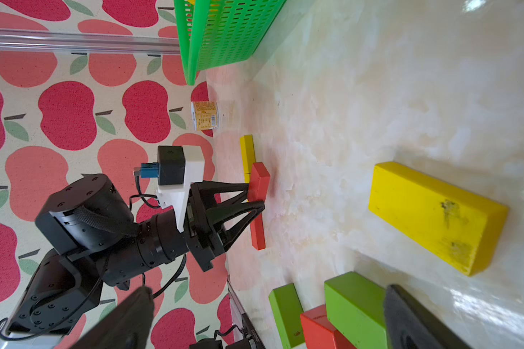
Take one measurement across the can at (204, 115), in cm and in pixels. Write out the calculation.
Real size: about 7.2 cm
Edges: (204, 101), (205, 129)
Size in the image = sqrt((205 - 204)^2 + (129 - 101)^2) = 28 px
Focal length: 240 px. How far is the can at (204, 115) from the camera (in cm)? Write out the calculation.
Distance from the camera = focal length * real size / size in the image = 240 * 7.2 / 28 = 61.7 cm
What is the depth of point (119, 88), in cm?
76.9
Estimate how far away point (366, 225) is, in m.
0.180
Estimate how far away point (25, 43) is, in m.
0.662
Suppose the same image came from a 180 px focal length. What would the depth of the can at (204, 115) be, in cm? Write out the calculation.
Distance from the camera = focal length * real size / size in the image = 180 * 7.2 / 28 = 46.3 cm
